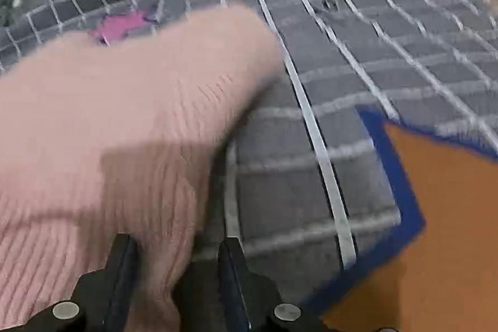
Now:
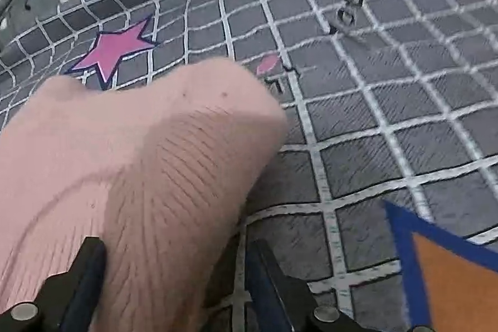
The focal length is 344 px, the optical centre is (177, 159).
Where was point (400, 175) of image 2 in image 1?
[369, 91]
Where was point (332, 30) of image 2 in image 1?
[316, 12]
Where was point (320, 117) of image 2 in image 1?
[300, 60]
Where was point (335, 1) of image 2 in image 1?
out of view
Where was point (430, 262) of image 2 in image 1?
[400, 141]
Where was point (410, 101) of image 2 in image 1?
[378, 52]
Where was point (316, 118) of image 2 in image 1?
[297, 61]
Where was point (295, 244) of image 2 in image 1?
[279, 132]
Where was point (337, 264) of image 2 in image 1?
[317, 143]
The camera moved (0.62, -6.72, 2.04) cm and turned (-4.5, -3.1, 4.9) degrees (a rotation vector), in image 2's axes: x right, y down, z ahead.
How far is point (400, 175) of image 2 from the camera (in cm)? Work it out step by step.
In image 1: (369, 91)
Lens distortion: too large to triangulate
Depth: about 13.7 cm
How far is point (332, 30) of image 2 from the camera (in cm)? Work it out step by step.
In image 1: (316, 12)
Lens distortion: too large to triangulate
Depth: about 24.5 cm
